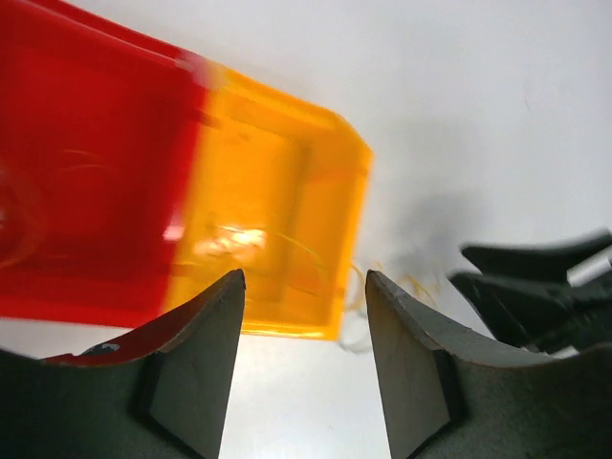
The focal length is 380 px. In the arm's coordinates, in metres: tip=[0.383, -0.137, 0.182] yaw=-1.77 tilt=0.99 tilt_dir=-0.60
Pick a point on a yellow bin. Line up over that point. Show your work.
Yellow bin: at (273, 209)
Going straight down, the gripper lands at: (199, 255)
Error right in the image ≈ 0.062 m
Error up in the image ≈ 0.037 m
Image right, in the arm's axes = (cos(yaw), sin(yaw)) = (cos(-1.77), sin(-1.77)) = (-0.198, -0.980)
Image up, in the arm's axes = (-sin(yaw), cos(yaw)) = (0.980, -0.198)
Move = error right × image right + error up × image up = 0.062 × (-0.198, -0.980) + 0.037 × (0.980, -0.198) = (0.024, -0.068) m
Target = tip + move = (0.383, -0.137) + (0.024, -0.068) = (0.407, -0.205) m
Distance to move = √(0.024² + (-0.068)²) = 0.072 m
Already lined up (within 0.02 m)? 0.072 ≥ 0.02, so no
